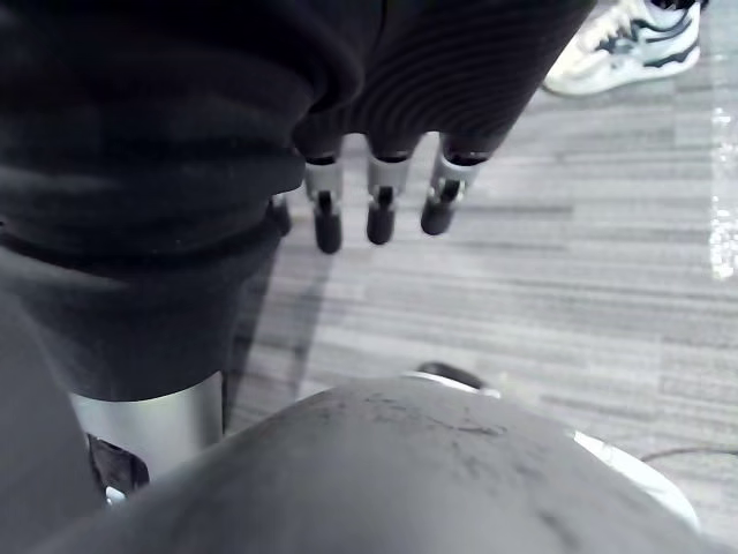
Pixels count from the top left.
The distance from the camera to the surface at [408, 58] is 0.067 meters.
The surface at [542, 466] sits 0.105 meters from the camera.
Checking the surface at [473, 158] against the surface at [57, 356], the farther from the camera turns out to be the surface at [473, 158].
Of the two, the surface at [296, 259] and the surface at [347, 360], the farther is the surface at [296, 259].
The Euclidean distance from the surface at [296, 259] to the surface at [347, 360] measures 0.247 meters.
